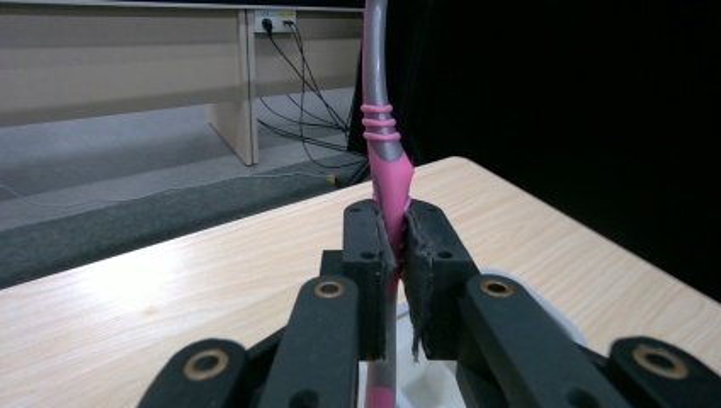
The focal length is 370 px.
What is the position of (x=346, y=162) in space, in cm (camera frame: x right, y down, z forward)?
(-7.7, -22.0, 194.0)

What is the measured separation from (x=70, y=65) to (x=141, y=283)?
4.021 ft

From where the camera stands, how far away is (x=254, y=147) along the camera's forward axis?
5.745 feet

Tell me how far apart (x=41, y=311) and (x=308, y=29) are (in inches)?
60.54

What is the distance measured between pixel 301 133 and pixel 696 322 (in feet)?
6.383

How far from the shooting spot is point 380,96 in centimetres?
9.3

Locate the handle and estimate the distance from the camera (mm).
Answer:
(391, 182), 97 mm

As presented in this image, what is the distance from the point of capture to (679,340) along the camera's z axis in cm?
36.1

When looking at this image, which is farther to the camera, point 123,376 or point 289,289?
point 289,289

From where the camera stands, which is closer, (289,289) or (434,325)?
(434,325)

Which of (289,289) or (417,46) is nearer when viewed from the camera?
(289,289)

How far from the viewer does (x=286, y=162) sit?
1.860 m

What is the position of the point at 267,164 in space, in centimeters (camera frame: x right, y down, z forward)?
(-45.9, -19.9, 182.7)

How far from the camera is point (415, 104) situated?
128.2cm

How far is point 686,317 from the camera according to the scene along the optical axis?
0.391 metres

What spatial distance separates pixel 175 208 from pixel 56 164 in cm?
63.5

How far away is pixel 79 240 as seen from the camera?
1.253m

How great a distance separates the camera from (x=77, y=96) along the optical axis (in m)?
1.226
